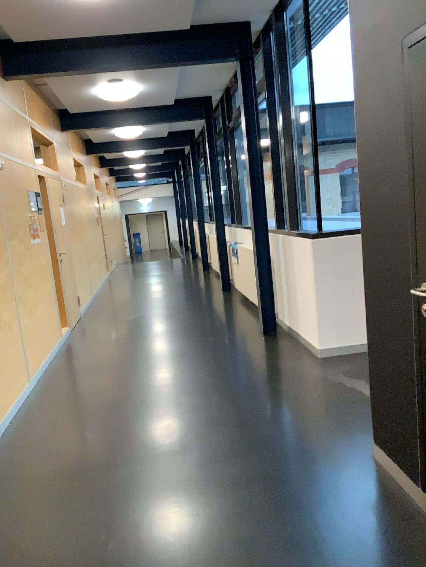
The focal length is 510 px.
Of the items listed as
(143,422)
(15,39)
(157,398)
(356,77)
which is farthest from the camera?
(15,39)

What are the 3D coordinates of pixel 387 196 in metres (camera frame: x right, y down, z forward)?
(0.79, -0.40, 2.32)

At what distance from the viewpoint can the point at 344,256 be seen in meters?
4.40

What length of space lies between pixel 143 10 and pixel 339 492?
12.1ft

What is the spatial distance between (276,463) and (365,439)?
58 cm

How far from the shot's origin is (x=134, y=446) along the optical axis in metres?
3.20

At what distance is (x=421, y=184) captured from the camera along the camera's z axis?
1.97m

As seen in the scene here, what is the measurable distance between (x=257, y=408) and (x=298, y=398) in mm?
325

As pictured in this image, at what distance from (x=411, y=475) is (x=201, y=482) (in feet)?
3.44

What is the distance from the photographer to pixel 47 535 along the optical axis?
7.76 ft

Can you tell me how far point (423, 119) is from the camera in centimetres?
189

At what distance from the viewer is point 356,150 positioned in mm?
2473

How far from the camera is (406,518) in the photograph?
2.23m

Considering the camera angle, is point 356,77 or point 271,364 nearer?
point 356,77

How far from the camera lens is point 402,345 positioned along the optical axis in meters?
2.25

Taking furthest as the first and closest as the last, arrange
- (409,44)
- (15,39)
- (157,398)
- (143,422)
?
(15,39), (157,398), (143,422), (409,44)

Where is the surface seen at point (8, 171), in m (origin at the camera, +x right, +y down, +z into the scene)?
(-1.77, -0.96, 4.44)

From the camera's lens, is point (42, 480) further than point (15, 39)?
No

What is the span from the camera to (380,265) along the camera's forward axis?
245 centimetres

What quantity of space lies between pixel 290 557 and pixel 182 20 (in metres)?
4.07

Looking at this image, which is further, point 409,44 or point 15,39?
point 15,39

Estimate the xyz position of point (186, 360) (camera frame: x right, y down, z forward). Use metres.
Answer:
(-0.25, 0.74, 4.92)

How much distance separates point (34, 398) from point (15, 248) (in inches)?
50.7
